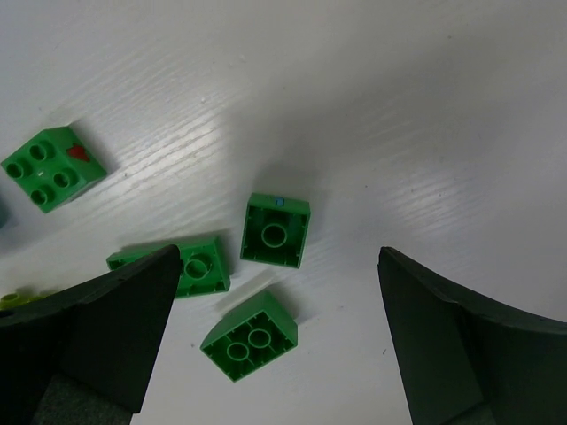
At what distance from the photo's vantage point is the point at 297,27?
0.165m

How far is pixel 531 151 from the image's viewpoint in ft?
0.595

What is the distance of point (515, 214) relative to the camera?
193 mm

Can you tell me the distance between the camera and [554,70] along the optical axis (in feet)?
0.553

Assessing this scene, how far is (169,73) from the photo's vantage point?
0.565 ft

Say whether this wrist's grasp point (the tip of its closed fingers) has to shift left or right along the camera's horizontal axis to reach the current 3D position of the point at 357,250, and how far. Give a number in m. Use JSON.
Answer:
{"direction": "right", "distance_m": 0.044}

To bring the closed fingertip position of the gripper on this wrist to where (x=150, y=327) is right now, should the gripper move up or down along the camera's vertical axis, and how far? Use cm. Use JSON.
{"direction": "down", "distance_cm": 2.1}

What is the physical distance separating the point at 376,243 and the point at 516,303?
3.85 inches

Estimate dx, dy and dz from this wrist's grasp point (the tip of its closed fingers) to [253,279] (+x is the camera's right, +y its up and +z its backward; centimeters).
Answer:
(-1.7, -2.2, -5.9)

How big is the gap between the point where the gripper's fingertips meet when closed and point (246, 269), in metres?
0.063

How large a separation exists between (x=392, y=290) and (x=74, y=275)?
18.8 cm

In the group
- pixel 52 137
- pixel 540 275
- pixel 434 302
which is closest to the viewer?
pixel 434 302

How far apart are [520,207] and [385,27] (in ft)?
0.400

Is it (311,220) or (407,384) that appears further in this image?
(311,220)

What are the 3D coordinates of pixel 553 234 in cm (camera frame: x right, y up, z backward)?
(14.9, -1.4, -19.6)

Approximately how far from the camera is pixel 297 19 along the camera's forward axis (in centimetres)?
16.4

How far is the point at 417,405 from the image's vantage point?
10.2 cm

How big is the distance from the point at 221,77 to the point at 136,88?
4.4cm

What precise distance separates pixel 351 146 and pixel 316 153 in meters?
0.018

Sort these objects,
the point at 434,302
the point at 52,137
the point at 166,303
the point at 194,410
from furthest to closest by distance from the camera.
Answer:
the point at 194,410
the point at 52,137
the point at 166,303
the point at 434,302

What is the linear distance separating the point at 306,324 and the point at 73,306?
0.157 m

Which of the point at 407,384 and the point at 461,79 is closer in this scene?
the point at 407,384

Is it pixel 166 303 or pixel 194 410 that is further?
pixel 194 410

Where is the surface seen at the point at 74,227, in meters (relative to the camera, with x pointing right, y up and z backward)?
(-0.126, -0.010, -0.200)

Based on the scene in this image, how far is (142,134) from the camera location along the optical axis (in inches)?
7.16

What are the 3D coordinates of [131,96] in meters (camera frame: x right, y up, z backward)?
(-0.081, 0.058, -0.176)

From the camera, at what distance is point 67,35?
167 mm
